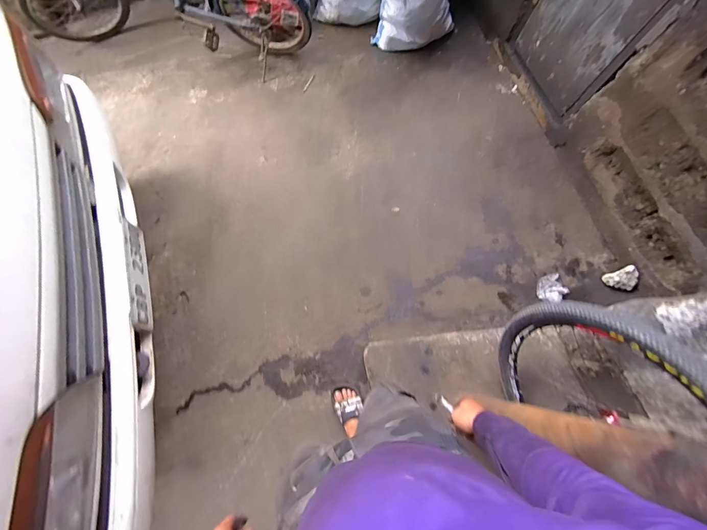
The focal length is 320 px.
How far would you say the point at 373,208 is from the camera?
152.9 cm

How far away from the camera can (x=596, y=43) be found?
1.295m

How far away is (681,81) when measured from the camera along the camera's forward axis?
107.6cm

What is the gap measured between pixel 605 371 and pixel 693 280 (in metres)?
0.599

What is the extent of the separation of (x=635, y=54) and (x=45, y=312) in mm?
1997

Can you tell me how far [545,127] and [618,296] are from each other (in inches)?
35.32

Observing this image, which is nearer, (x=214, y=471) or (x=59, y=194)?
(x=59, y=194)

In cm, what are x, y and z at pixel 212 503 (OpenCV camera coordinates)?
(-55.1, 93.2, 123.4)

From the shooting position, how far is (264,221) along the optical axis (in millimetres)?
1517

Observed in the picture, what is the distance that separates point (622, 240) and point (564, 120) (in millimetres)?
632

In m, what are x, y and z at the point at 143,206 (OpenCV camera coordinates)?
(-1.015, -0.286, 1.530)

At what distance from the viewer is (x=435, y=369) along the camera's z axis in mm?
1180

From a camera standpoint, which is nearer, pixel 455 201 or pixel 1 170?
pixel 1 170

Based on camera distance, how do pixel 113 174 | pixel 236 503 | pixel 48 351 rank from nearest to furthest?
1. pixel 48 351
2. pixel 113 174
3. pixel 236 503

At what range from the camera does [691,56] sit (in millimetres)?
1012

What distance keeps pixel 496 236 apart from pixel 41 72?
1788 millimetres

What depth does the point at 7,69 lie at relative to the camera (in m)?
0.807

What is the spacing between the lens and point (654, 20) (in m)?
1.098

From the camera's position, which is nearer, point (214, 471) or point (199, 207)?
point (214, 471)

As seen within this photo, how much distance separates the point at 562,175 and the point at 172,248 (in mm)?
1961

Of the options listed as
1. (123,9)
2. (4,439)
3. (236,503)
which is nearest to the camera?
(4,439)

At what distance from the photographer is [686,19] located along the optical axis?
1005 mm

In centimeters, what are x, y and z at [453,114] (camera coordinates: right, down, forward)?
(55.0, -83.1, 174.0)
